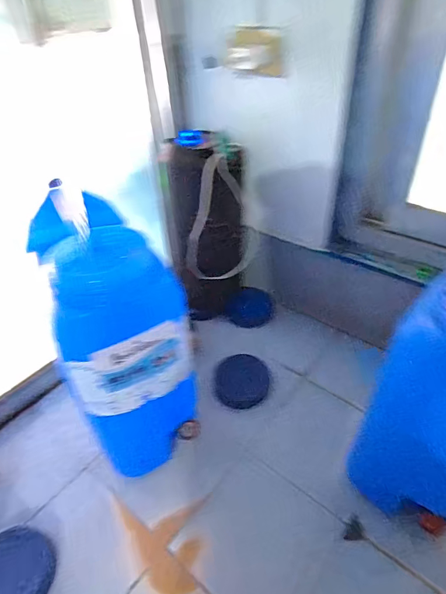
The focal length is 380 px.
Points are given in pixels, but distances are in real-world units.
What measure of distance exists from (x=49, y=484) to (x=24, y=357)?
0.936 feet

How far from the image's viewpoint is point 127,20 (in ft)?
2.263

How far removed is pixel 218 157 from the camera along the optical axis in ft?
2.364

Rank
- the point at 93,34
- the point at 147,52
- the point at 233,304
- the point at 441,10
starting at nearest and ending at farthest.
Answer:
the point at 441,10
the point at 93,34
the point at 147,52
the point at 233,304

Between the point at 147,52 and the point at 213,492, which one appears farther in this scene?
the point at 147,52

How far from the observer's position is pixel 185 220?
0.782 meters

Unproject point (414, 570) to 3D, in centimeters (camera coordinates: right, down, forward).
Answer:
(28.0, 40.1, 56.2)

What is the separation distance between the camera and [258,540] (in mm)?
622

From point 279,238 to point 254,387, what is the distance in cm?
35.7

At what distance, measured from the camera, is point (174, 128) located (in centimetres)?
86.5

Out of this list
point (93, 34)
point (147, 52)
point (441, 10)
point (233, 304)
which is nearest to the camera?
point (441, 10)

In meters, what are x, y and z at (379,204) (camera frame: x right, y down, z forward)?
(0.311, -0.184, 0.763)

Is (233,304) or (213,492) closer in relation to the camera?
(213,492)

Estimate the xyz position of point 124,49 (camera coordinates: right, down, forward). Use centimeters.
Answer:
(-18.1, -45.7, 70.9)

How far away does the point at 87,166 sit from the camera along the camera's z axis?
0.783 meters

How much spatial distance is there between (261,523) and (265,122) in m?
0.749

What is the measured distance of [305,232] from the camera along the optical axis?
0.867 metres

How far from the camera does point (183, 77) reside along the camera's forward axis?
0.821 meters

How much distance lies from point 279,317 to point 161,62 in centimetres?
62.8

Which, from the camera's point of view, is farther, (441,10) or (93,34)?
(93,34)

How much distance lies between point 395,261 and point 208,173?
16.33 inches

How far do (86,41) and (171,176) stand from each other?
0.264 metres

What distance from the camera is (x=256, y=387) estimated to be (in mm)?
794
